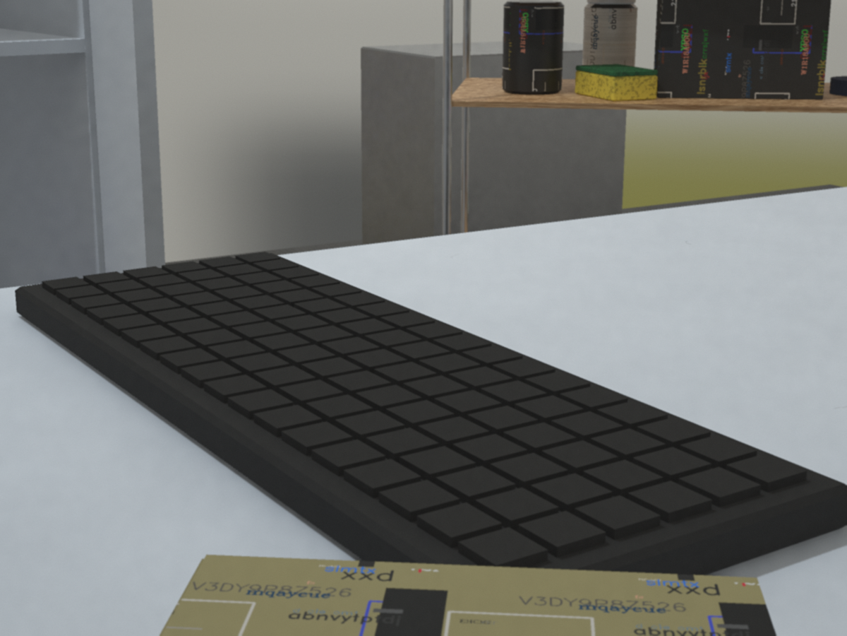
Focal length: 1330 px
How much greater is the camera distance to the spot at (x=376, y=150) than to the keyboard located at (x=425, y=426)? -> 2.735m
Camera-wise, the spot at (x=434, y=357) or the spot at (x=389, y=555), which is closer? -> the spot at (x=389, y=555)
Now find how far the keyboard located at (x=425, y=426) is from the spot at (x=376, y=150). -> 2.771m
